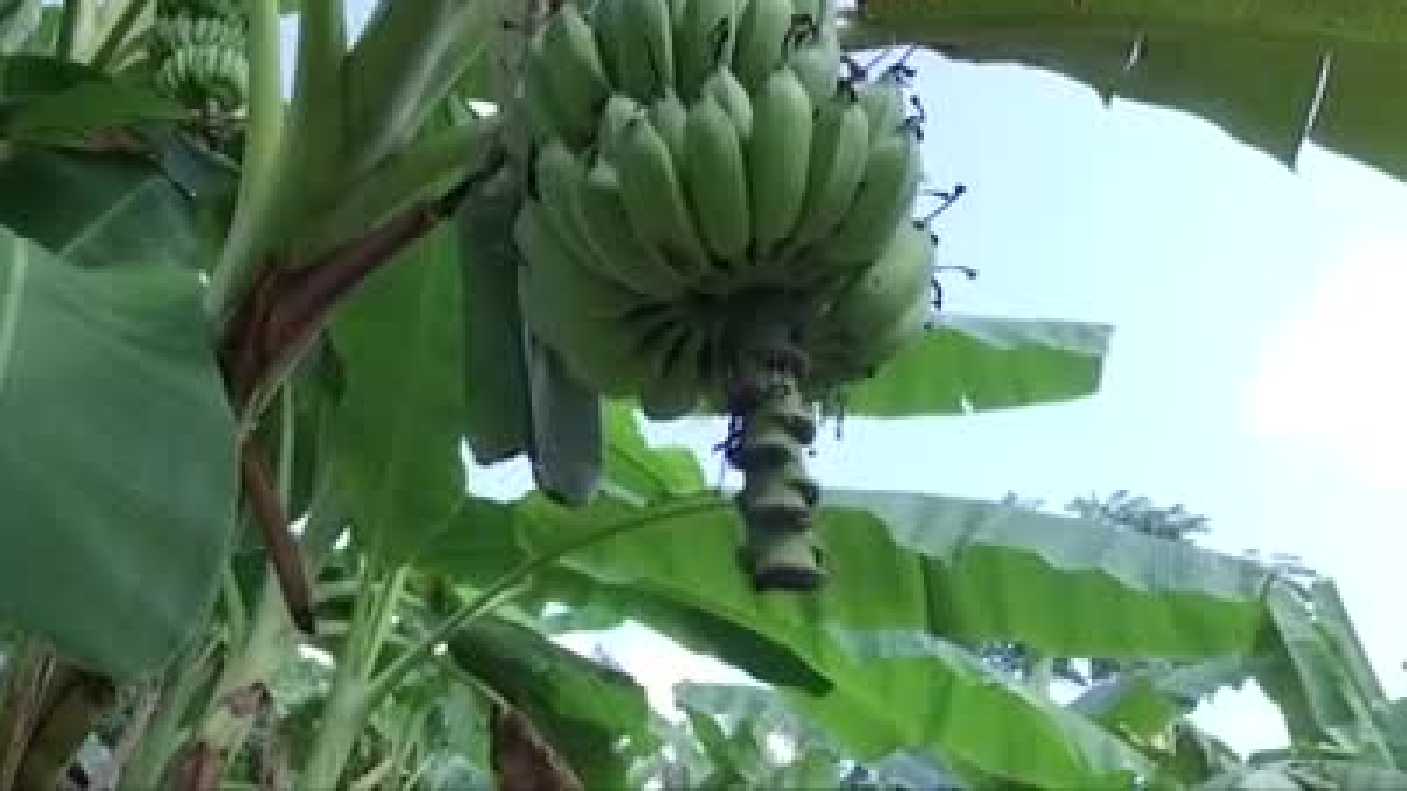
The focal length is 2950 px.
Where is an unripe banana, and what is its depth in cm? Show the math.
Position in the image: (778, 159)
Edge pixels: (764, 257), (785, 68)
Size in pixels = sqrt((785 - 764)**2 + (257 - 68)**2) = 190 px
Physical size ~ 14.1 cm
Depth = focal length * physical size / size in pixels = 2950 * 14.1 / 190 = 218.9 cm
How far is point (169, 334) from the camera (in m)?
2.53
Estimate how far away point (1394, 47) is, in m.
2.98
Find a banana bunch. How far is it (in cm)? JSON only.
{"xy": [719, 201], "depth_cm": 216.3}
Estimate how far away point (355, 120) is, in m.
2.75
